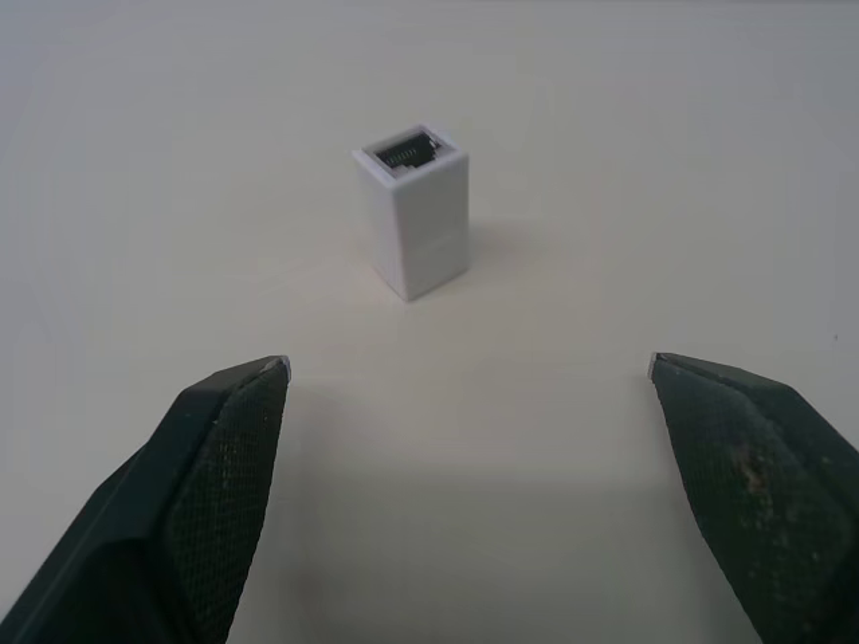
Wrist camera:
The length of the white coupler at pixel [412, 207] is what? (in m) 0.038
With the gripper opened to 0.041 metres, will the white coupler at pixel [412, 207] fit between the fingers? yes
